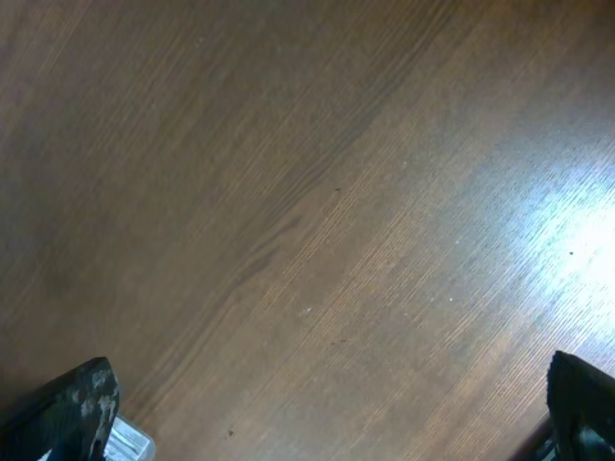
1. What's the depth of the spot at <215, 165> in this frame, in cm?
39.8 cm.
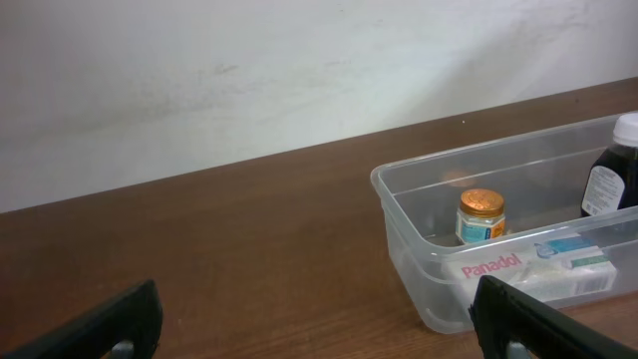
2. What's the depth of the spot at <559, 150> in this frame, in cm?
32.9 cm.
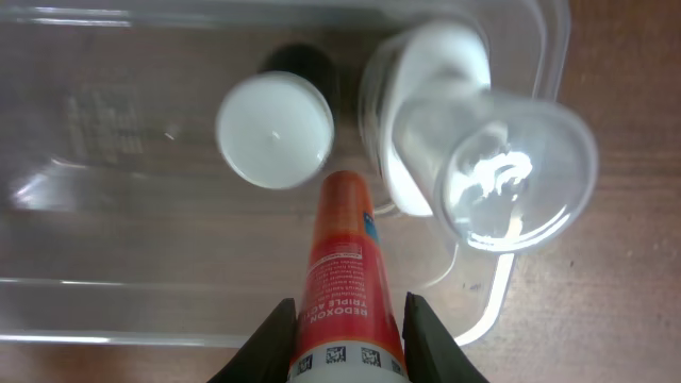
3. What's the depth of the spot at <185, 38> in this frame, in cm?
18.8 cm.
